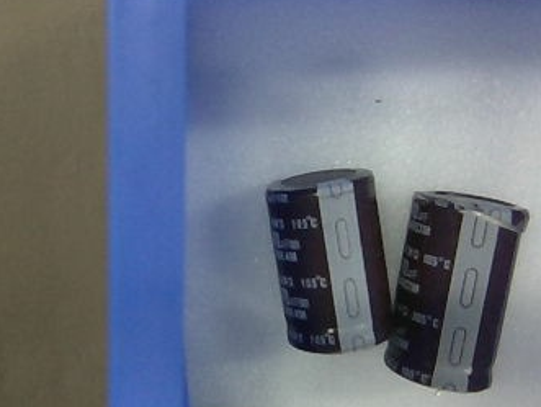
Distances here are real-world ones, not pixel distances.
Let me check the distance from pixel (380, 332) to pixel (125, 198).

0.129 meters

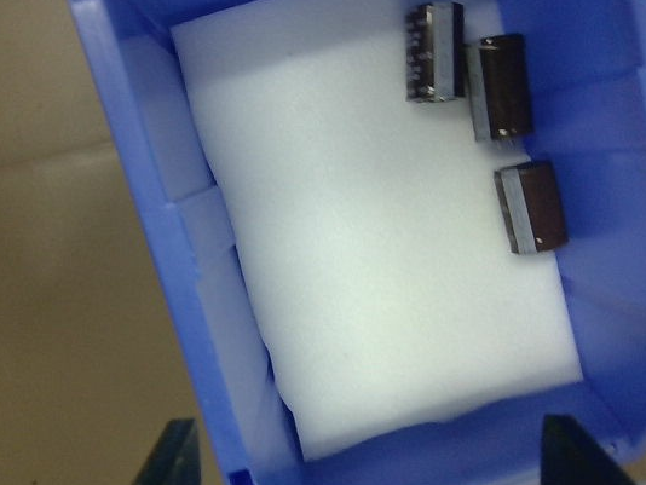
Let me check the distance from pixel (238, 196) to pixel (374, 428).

0.160 meters

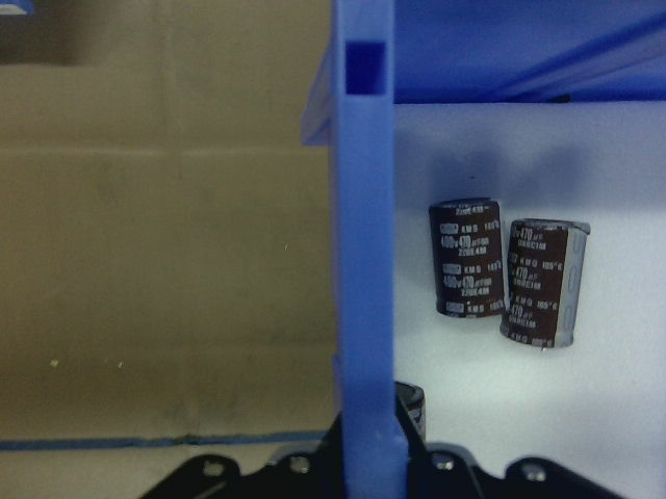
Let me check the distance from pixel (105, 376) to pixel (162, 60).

0.240 meters

